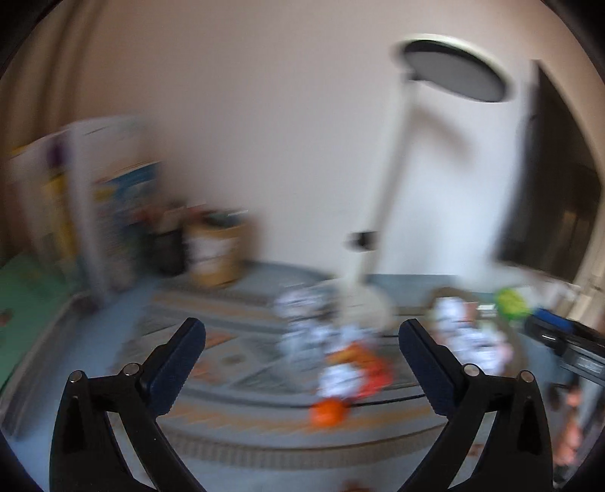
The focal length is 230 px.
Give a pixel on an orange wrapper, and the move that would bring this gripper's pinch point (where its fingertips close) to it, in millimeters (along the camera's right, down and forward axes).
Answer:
(329, 412), offset (33, 145, 86)

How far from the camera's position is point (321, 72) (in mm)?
315

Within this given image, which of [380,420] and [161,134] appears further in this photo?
[161,134]

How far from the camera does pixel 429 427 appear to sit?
0.709 feet

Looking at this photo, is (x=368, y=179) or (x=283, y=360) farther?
(x=368, y=179)

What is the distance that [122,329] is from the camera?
27.0cm

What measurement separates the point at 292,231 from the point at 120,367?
0.388m

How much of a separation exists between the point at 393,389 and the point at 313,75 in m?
0.520

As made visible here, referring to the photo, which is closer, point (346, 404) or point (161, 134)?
point (346, 404)

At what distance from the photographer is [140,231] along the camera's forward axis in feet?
1.175

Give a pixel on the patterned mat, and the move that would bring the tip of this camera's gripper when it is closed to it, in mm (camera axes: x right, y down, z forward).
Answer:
[235,352], offset (-92, 106, 170)

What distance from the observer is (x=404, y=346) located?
0.098 meters

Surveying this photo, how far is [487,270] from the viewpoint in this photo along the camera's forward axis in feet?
1.729

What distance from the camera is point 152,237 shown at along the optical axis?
37.4 cm

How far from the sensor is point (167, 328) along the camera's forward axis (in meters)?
0.303

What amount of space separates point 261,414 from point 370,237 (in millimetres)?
323

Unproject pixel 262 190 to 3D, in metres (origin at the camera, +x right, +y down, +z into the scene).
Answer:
(-0.069, -0.116, 0.419)

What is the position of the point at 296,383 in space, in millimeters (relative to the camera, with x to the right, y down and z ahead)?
(-5, 172, 274)

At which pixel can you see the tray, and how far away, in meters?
(465, 333), 0.334 meters

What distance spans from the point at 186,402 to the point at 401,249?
0.492m
